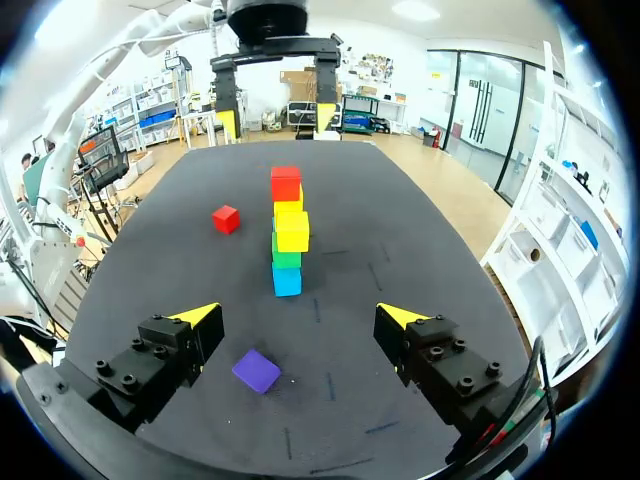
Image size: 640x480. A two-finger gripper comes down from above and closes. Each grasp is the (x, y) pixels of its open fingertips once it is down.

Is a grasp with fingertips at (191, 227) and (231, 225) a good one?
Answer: No

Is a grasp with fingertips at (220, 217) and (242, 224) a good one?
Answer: Yes

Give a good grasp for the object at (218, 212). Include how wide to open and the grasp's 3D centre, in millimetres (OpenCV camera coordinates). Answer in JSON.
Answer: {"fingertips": [[210, 236], [242, 211]], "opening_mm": 76, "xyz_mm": [-130, -16, 328]}

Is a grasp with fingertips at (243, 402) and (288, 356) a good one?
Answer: Yes

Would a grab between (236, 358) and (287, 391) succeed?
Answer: Yes

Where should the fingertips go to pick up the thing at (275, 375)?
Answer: [[238, 358], [284, 392]]

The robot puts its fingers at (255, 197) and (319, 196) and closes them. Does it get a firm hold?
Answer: Yes

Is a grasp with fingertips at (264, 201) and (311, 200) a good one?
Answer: Yes

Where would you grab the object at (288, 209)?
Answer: [[256, 202], [318, 203]]

